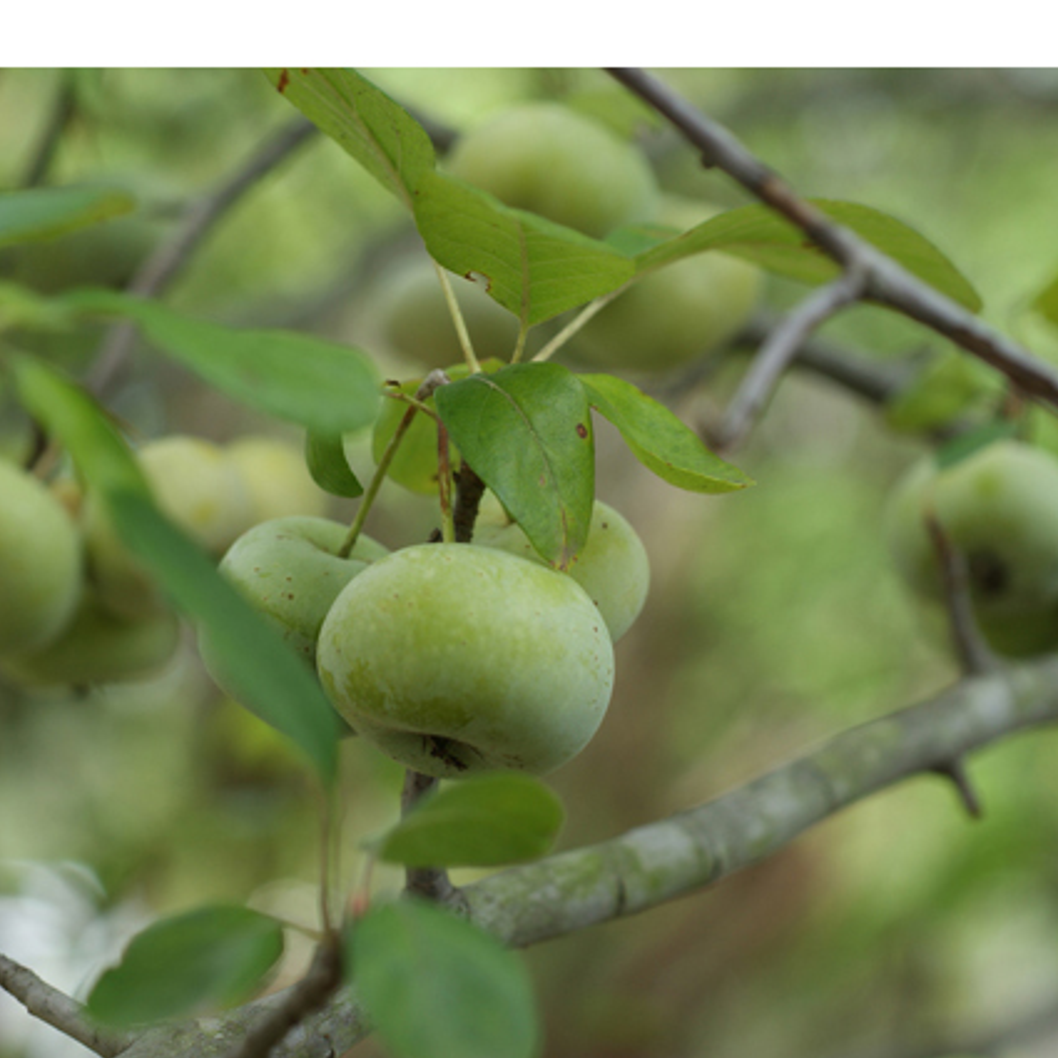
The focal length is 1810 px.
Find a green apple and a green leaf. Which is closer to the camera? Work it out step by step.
Green apple: pixel (466, 660), depth ≈ 28.3 cm
Green leaf: pixel (185, 571), depth ≈ 22.4 cm
Comparison: 22.4 < 28.3
Closer: green leaf
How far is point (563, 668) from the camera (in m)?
0.287
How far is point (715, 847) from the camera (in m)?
0.402
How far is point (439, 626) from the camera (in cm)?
28.2
